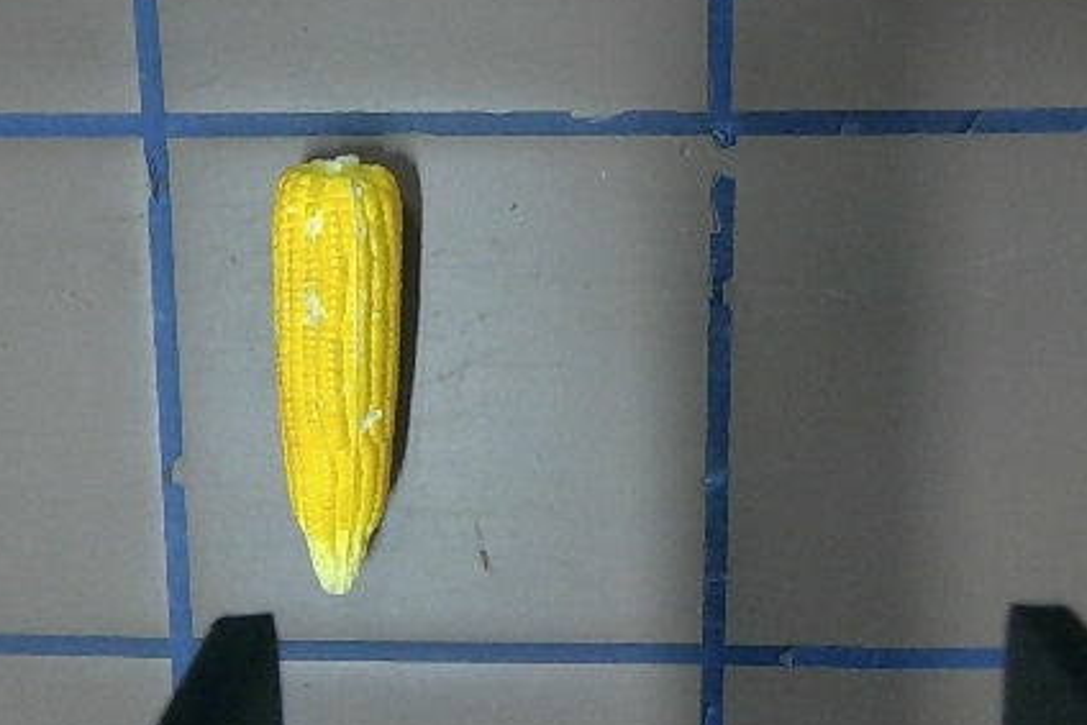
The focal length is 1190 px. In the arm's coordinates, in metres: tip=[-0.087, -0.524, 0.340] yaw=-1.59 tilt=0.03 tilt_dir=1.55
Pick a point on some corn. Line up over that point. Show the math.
Corn: pixel (337, 226)
Going straight down, the gripper lands at: (597, 252)
Offset right in the image ≈ -0.102 m
Offset up in the image ≈ 0.018 m
Image right, in the arm's axes = (cos(yaw), sin(yaw)) = (cos(-1.59), sin(-1.59)) = (-0.019, -1.000)
Image up, in the arm's axes = (-sin(yaw), cos(yaw)) = (1.000, -0.019)
Move = offset right · image right + offset up · image up = -0.102 · (-0.019, -1.000) + 0.018 · (1.000, -0.019) = (0.020, 0.102) m
New position = tip + move = (-0.087, -0.524) + (0.020, 0.102) = (-0.067, -0.422) m
Distance to move = √(0.020² + 0.102²) = 0.104 m
Lined up before the move (within 0.02 m)? 0.104 ≥ 0.02, so no
